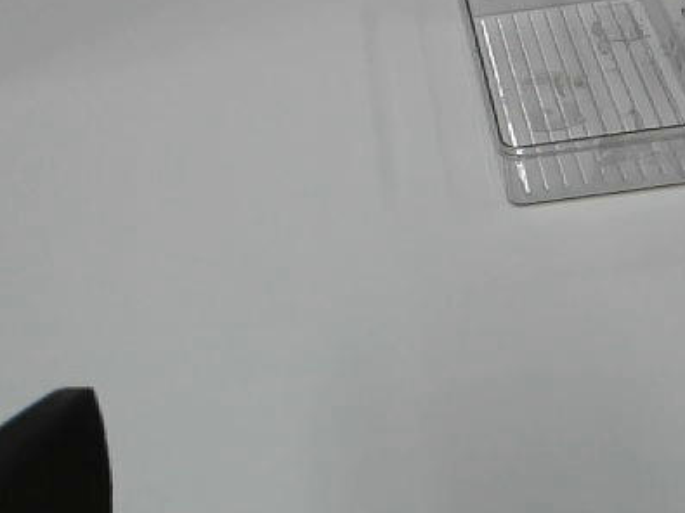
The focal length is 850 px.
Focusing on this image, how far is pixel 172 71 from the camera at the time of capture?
574 mm

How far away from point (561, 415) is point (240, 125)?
0.268 meters

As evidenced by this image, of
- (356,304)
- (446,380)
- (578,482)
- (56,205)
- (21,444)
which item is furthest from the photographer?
(56,205)

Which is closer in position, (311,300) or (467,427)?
(467,427)

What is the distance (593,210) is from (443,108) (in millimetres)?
119

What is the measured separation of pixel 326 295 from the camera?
1.457ft

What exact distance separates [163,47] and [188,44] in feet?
0.054

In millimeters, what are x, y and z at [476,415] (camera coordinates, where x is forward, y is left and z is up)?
(391, -61, -72)

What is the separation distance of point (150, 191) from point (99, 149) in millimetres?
53

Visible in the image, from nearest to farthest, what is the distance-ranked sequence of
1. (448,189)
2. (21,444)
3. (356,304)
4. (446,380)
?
(21,444), (446,380), (356,304), (448,189)

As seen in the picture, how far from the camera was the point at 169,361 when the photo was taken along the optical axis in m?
0.432

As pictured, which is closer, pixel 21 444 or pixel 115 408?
pixel 21 444

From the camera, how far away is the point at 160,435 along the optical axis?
1.337 ft

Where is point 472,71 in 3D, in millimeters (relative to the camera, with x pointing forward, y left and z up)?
(537, -83, 118)

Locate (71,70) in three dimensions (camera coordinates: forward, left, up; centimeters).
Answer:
(58.9, 18.1, 12.6)

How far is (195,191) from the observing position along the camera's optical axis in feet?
1.651

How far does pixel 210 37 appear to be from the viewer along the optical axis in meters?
0.593

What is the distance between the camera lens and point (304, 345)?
0.427 m

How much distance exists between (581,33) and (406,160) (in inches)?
6.26

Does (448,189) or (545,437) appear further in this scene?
(448,189)

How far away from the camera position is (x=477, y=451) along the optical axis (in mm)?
380

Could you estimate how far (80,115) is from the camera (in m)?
0.558

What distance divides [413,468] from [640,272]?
0.506ft
